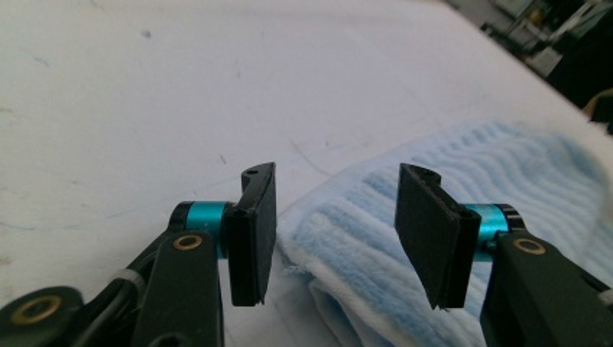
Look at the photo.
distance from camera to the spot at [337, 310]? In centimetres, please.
It's roughly 11.3cm from the lens.
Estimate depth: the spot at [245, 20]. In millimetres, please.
Approximately 244mm.
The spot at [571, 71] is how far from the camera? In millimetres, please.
It's about 1012mm away.
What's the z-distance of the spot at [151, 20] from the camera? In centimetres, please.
I'd say 19.9cm.
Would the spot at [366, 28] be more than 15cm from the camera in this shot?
yes
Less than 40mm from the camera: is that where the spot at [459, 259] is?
no
